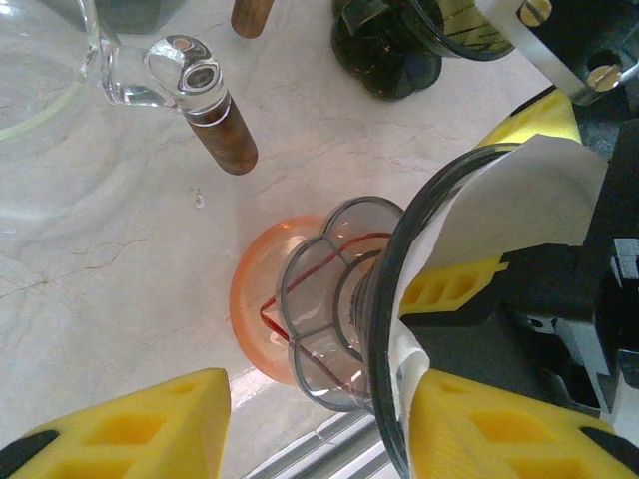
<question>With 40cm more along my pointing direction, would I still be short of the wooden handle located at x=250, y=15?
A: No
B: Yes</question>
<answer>A</answer>
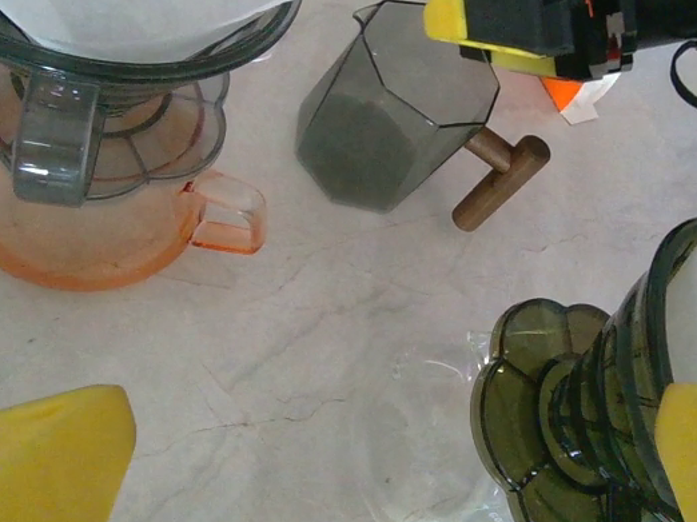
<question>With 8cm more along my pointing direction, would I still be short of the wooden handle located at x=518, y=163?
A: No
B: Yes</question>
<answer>B</answer>
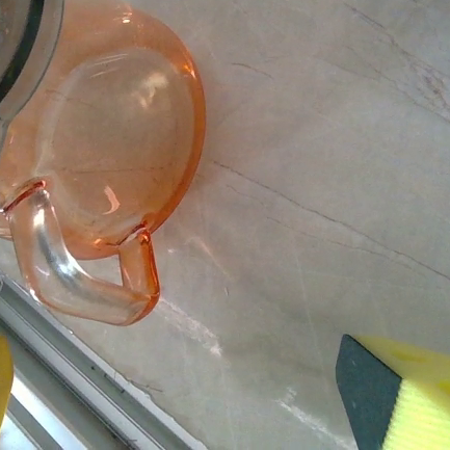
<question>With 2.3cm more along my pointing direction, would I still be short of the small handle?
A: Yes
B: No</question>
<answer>B</answer>
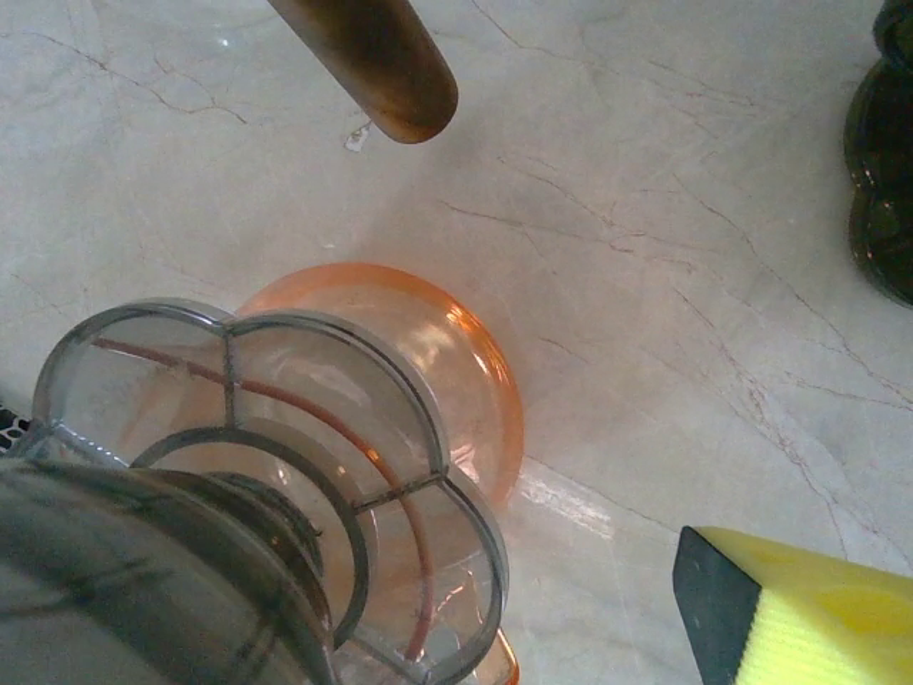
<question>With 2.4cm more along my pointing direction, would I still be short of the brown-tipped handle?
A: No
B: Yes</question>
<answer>B</answer>
